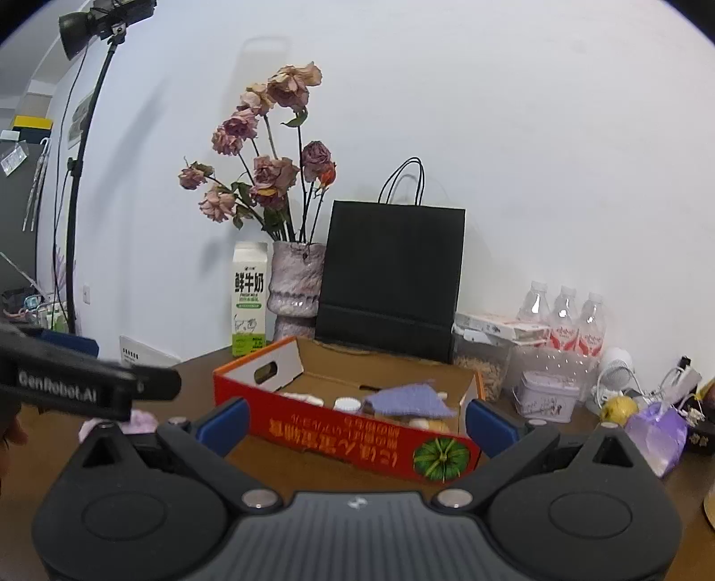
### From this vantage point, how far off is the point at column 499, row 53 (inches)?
20.3 in

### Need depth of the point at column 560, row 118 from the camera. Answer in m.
0.505 m

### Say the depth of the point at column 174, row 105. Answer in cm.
86.7 cm

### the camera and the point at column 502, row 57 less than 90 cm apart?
Yes

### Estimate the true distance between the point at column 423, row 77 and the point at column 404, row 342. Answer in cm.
59.1 cm

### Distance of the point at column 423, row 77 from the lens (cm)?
59.2 cm

